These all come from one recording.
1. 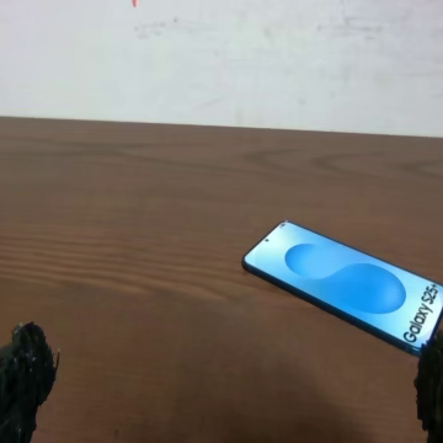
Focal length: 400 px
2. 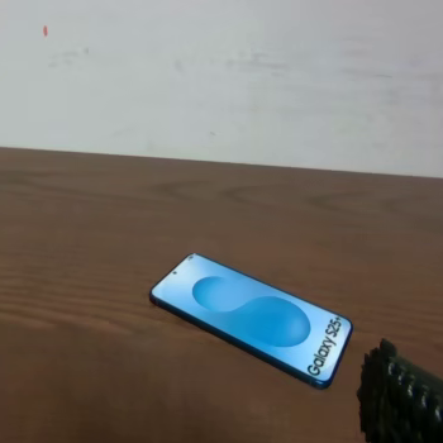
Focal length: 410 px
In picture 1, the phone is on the right.
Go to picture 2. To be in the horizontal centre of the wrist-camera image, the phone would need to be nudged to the left.
